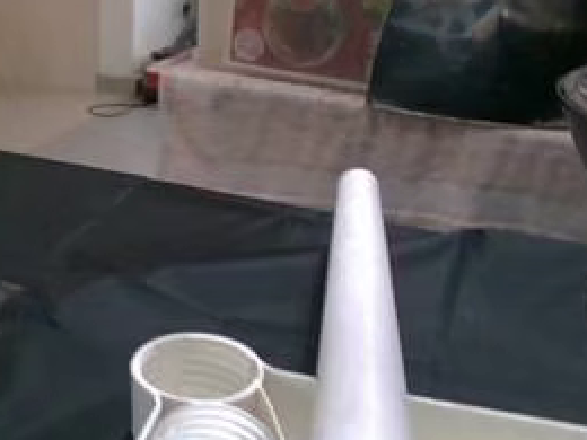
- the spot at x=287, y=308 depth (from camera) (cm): 51
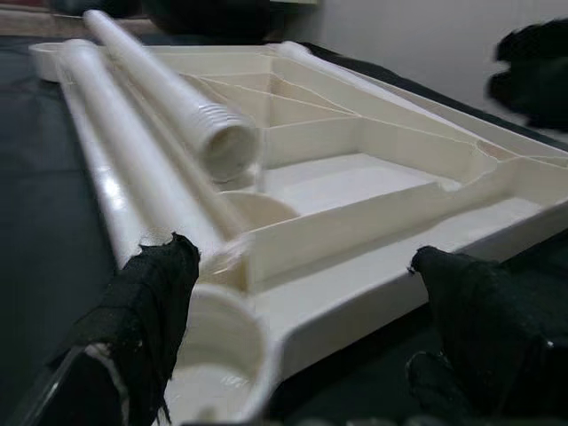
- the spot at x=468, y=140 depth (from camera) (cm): 34
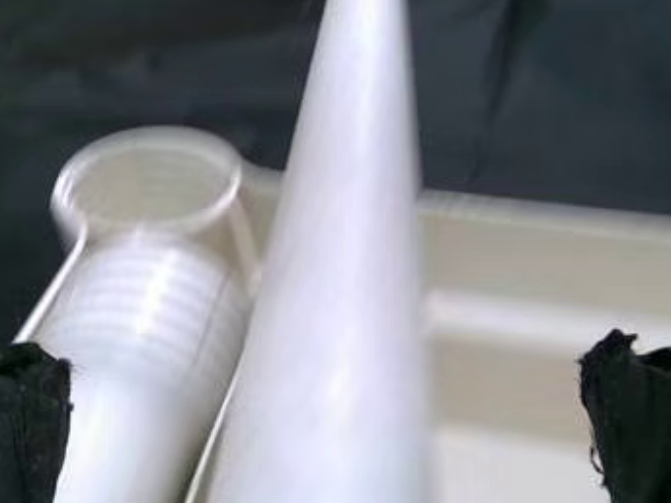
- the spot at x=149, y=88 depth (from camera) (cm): 34
